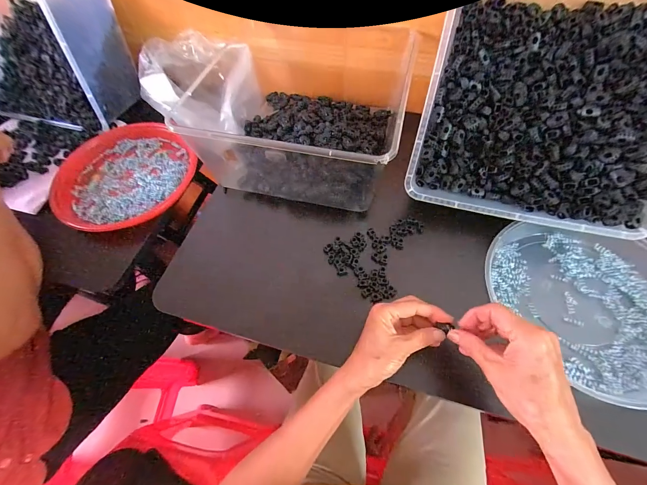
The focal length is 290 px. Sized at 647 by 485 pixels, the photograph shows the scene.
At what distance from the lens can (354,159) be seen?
0.328 metres

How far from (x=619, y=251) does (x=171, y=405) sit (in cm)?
117.0

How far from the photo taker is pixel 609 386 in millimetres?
318

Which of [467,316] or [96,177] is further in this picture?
[96,177]

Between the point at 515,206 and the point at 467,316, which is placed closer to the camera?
the point at 467,316

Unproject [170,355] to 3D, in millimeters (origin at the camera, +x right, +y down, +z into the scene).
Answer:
(-548, 403, 1029)

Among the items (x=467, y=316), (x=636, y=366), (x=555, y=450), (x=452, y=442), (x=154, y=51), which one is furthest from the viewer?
(x=154, y=51)

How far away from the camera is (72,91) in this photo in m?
0.565

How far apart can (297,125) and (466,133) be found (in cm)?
26.0

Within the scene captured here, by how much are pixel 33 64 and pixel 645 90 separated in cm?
101.8

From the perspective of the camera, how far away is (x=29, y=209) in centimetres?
51.9

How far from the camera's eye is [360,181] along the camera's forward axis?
17.31 inches

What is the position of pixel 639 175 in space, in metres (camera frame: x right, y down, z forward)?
(0.364, -0.078, 0.331)

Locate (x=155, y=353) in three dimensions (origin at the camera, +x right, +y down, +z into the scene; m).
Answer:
(-0.387, 0.257, 0.664)

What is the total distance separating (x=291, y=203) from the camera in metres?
0.508

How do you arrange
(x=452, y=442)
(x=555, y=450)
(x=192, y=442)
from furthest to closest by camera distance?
1. (x=192, y=442)
2. (x=452, y=442)
3. (x=555, y=450)

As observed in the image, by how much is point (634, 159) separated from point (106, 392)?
36.28 inches

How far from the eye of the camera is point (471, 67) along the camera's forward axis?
39.7 centimetres

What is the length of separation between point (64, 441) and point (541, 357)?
29.92 inches

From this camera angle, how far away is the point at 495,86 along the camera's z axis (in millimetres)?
393

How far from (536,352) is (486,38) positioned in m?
0.407

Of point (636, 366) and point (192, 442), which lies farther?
point (192, 442)

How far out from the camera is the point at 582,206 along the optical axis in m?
0.360
